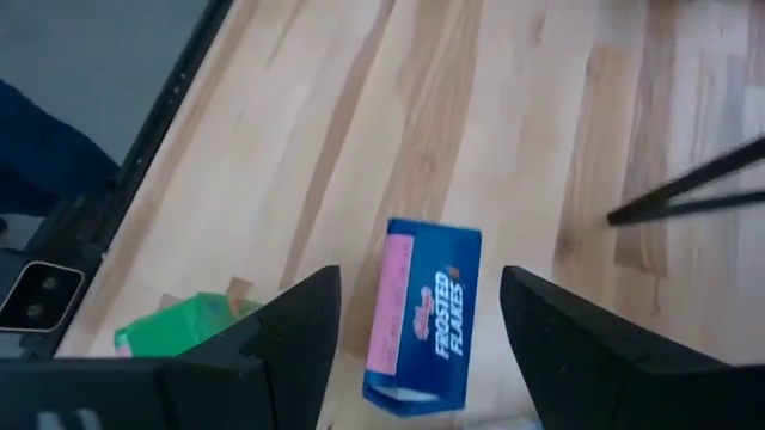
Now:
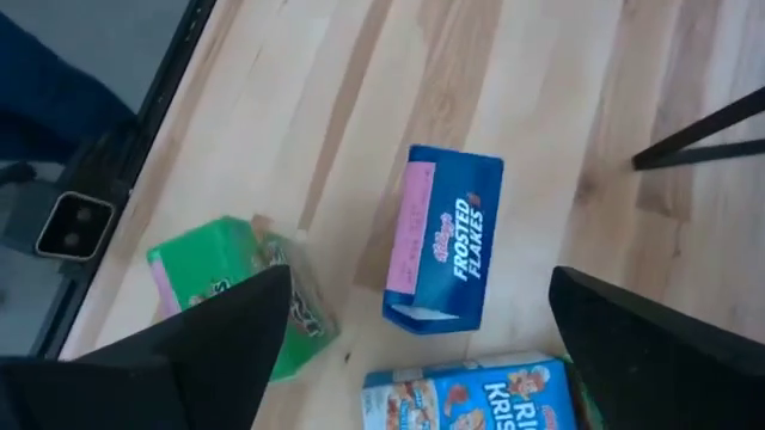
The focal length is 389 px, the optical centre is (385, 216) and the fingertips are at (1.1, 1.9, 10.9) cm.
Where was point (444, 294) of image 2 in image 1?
[426, 374]
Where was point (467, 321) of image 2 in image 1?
[451, 401]
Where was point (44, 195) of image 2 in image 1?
[10, 264]
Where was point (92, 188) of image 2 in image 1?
[62, 254]
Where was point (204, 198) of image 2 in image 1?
[181, 263]
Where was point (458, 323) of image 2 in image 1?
[441, 403]
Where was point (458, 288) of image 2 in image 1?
[440, 367]
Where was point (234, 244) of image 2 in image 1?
[208, 321]
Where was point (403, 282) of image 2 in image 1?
[383, 361]
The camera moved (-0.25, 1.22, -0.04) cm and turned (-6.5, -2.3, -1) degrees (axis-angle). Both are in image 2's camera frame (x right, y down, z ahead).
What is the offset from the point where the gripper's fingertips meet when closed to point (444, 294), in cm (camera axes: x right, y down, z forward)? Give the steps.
In image 1: (426, 374)
Lens distortion: small
Corrected for the turn = (426, 374) rotated by (6.5, 2.3, 1) degrees = (438, 326)
Disparity in y = 326 − 294 = 32 px
Pixels from centre = 326 − 216 = 110 px
Depth = (focal length × move down − pixels from centre × move ahead) / disparity = (389 × 1.22 − 110 × (-0.04)) / 32 = (474.58 − (-4.4)) / 32 = 478.98 / 32 = 15.0 cm
Right of the camera = (x − centre x) × depth / focal length = (444 − 385) × 15.0 / 389 = 2.3 cm
Down from the camera = (y − centre y) × depth / focal length = (294 − 216) × 15.0 / 389 = 3.0 cm
From the fingertips = (right, down, depth) − fingertips = (2.3, 3.0, 15.0) − (1.1, 1.9, 10.9) = (1.2, 1.1, 4.1) cm
Between the fingers? no
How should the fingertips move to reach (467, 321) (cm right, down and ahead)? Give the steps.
In image 1: (451, 401)
Lens distortion: small
Corrected for the turn = (451, 401) rotated by (6.5, 2.3, 1) degrees = (461, 352)
Disparity in y = 352 − 321 = 31 px
Pixels from centre = 352 − 216 = 136 px
Depth = (focal length × move down − pixels from centre × move ahead) / disparity = (389 × 1.22 − 136 × (-0.04)) / 31 = (474.58 − (-5.44)) / 31 = 480.02 / 31 = 15.5 cm
Right of the camera = (x − centre x) × depth / focal length = (467 − 385) × 15.5 / 389 = 3.3 cm
Down from the camera = (y − centre y) × depth / focal length = (321 − 216) × 15.5 / 389 = 4.2 cm
From the fingertips = (right, down, depth) − fingertips = (3.3, 4.2, 15.5) − (1.1, 1.9, 10.9) = (2.2, 2.3, 4.6) cm
Between the fingers? no
